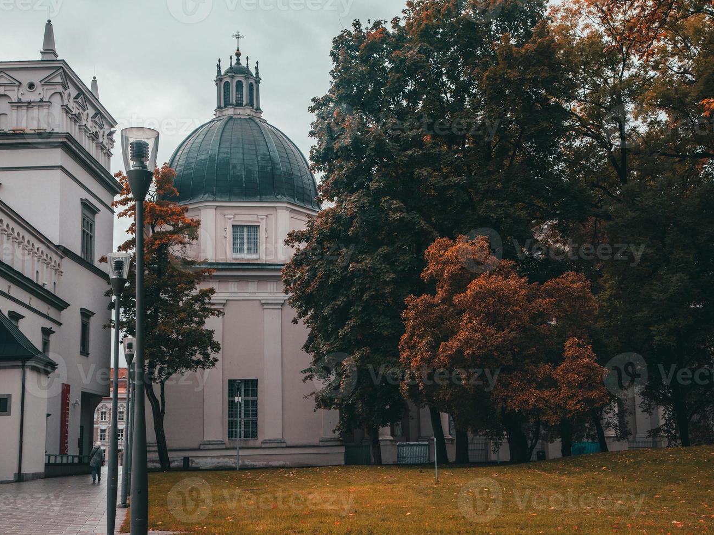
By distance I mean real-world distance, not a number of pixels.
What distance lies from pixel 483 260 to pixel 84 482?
657 inches

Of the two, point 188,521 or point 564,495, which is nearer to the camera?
point 188,521

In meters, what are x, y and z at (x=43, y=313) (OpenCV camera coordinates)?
(-13.35, 1.97, 35.97)

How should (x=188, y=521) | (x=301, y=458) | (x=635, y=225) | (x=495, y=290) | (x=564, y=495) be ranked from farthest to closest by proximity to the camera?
(x=301, y=458), (x=635, y=225), (x=495, y=290), (x=564, y=495), (x=188, y=521)

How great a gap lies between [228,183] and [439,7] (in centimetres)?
2376

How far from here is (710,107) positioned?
18126mm

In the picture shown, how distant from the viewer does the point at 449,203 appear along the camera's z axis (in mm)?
33811

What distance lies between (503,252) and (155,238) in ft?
55.9

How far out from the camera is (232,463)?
160ft

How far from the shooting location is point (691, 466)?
23081mm

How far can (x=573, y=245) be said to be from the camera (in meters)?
37.6

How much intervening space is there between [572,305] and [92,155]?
26.1 metres

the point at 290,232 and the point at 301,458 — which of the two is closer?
the point at 290,232

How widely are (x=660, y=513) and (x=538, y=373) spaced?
424 inches

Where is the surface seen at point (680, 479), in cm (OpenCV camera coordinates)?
(827, 543, 2129)

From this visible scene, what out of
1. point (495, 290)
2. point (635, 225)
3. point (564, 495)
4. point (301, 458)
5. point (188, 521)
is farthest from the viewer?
point (301, 458)

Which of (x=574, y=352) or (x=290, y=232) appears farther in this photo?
(x=290, y=232)

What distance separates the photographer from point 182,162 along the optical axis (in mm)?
56854

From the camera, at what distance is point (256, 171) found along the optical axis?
5582 cm

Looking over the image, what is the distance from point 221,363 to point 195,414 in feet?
11.1

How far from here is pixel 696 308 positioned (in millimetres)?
32447

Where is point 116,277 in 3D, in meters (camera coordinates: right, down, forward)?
(-4.89, 0.21, 17.13)

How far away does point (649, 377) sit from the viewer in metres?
35.4
